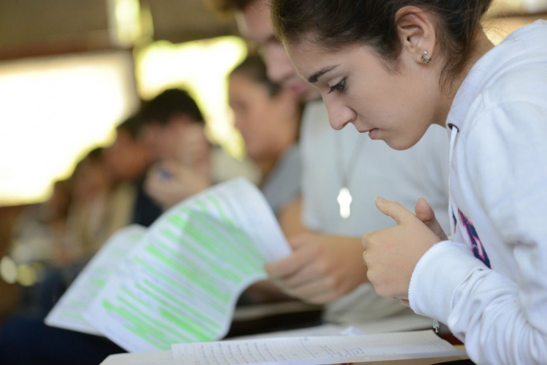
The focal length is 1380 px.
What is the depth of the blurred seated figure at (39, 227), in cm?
489.5
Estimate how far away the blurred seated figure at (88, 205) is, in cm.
445.1
